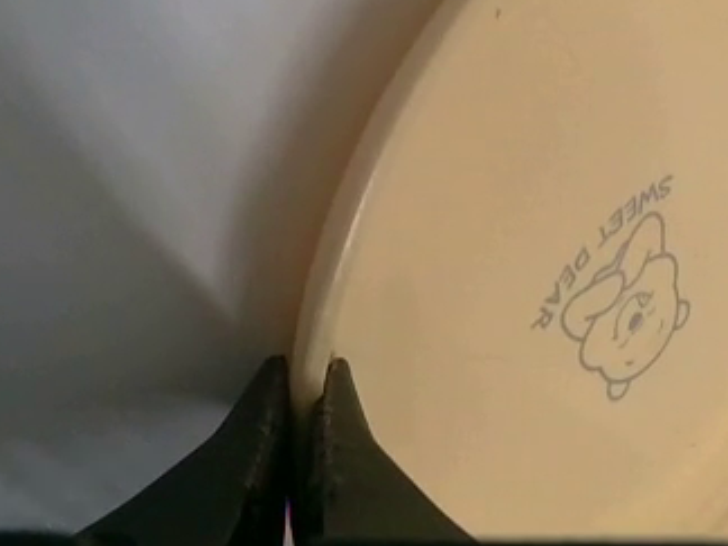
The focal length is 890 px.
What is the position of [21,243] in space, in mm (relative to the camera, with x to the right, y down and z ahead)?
(-45, -4, 114)

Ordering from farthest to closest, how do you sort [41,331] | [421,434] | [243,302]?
[421,434] > [243,302] > [41,331]

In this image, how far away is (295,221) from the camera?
0.466ft

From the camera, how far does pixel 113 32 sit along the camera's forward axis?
112mm

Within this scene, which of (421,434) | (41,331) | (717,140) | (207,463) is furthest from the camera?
(717,140)

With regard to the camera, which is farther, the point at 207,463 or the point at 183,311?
the point at 183,311

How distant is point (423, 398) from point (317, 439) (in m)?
0.061

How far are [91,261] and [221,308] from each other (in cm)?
2.4

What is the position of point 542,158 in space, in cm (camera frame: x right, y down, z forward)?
(3.3, -2.1, 16.5)

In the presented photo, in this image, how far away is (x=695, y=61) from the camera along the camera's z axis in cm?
18.1

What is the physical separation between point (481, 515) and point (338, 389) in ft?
0.258

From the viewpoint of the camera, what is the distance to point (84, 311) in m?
0.123

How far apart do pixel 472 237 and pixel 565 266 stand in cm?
2.9

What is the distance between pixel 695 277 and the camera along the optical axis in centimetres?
20.8

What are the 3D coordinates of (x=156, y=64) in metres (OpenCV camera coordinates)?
(-0.028, -0.028, 0.118)

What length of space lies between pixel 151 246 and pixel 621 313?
0.368 feet

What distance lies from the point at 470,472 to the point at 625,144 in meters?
0.073

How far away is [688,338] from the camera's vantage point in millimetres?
216

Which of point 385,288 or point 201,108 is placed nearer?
point 201,108

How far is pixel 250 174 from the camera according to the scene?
0.437 ft

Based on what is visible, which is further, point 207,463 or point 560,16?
point 560,16

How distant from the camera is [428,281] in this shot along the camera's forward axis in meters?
0.158

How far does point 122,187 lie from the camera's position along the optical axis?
0.395 feet
